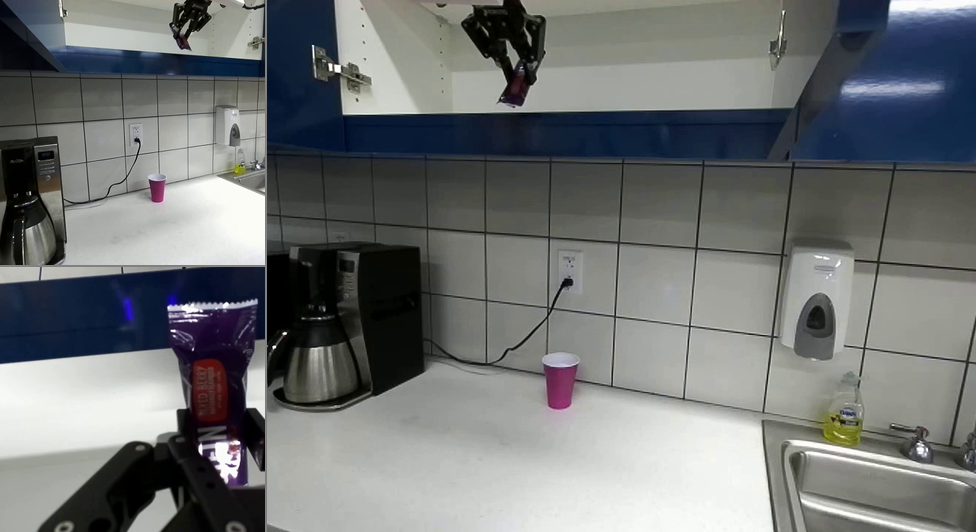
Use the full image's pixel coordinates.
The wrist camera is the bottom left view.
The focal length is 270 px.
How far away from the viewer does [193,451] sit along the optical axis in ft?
0.367

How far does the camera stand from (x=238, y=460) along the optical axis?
0.154m

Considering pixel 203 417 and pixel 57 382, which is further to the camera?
pixel 57 382

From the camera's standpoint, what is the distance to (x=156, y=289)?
20.6cm

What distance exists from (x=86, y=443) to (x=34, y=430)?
3.15 inches

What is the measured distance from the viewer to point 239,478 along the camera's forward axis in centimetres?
15.6

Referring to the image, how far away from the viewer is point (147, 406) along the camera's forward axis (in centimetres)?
27.4

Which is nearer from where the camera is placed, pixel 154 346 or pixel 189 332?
pixel 189 332

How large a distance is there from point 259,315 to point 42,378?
16.6 centimetres

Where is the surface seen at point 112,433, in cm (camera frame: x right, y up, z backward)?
(-2.5, -4.4, -35.5)

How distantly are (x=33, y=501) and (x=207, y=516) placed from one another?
439mm

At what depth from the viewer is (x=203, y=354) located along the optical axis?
0.461ft

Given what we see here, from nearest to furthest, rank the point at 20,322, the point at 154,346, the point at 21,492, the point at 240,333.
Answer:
the point at 240,333
the point at 154,346
the point at 20,322
the point at 21,492

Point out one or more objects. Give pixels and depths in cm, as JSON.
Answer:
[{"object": "bar", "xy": [211, 390], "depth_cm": 14.4}]

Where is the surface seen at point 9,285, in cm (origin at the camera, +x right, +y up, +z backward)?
(-9.4, 8.8, -22.2)

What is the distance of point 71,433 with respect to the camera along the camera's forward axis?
341 millimetres

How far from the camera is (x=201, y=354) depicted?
0.461 feet
